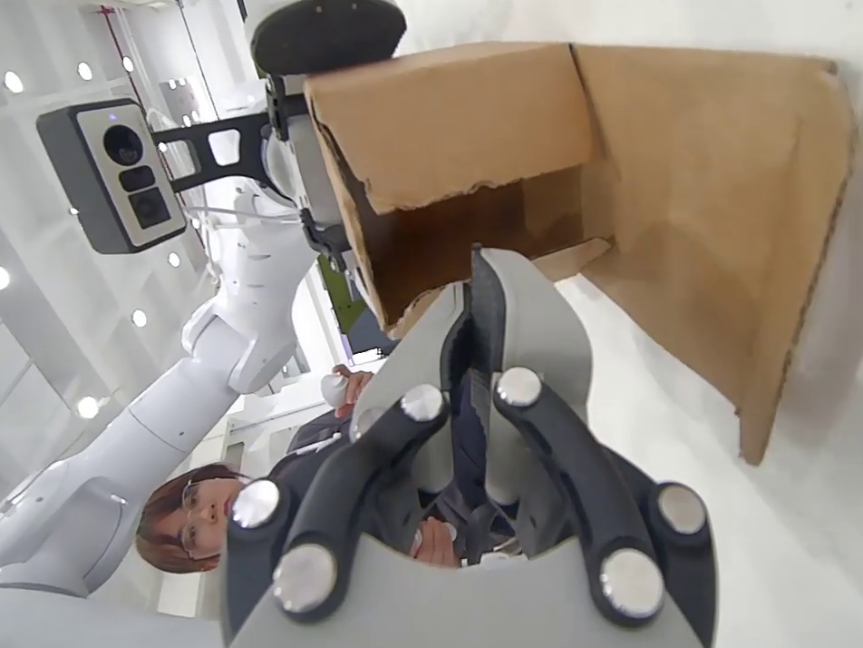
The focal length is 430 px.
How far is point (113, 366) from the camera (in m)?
4.809
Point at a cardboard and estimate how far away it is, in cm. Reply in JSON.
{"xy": [687, 180], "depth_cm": 9.8}
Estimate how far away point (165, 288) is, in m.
5.967
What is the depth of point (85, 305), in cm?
465.9
